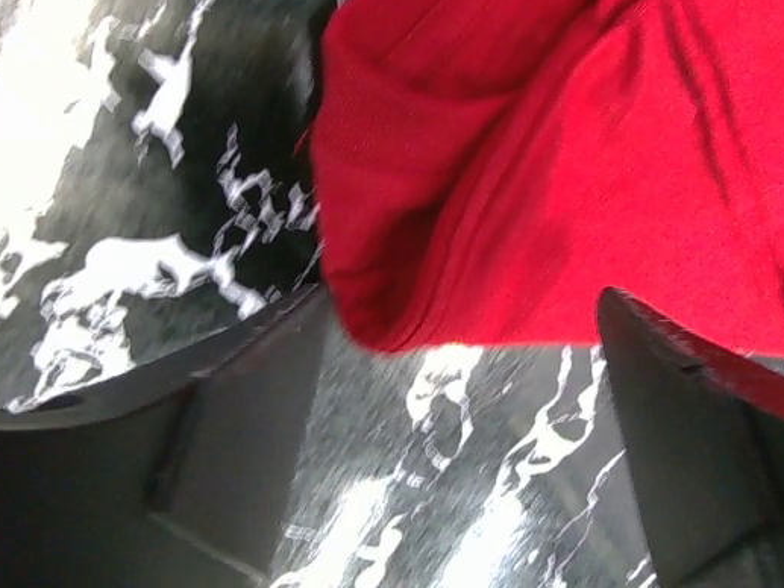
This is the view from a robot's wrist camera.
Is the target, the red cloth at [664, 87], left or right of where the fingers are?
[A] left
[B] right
[B]
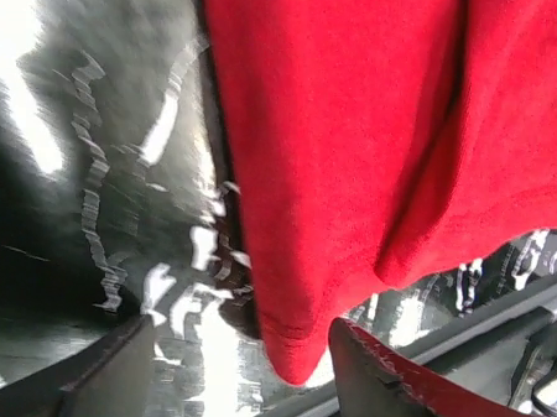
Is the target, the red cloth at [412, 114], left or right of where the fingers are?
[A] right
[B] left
[A]
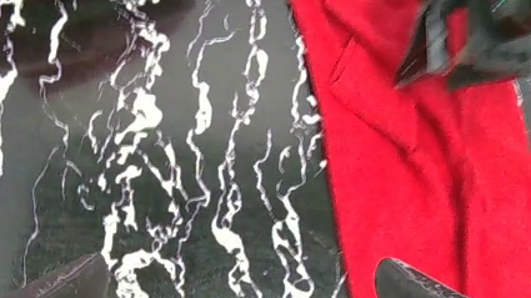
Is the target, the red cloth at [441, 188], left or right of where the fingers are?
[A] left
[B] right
[B]
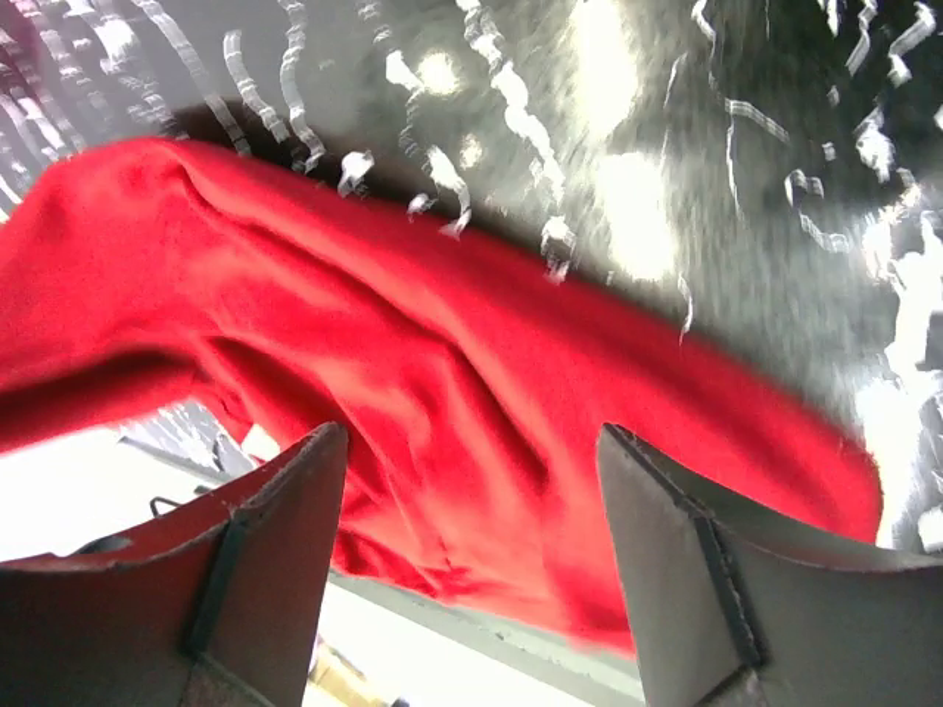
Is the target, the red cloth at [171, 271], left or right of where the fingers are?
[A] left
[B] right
[A]
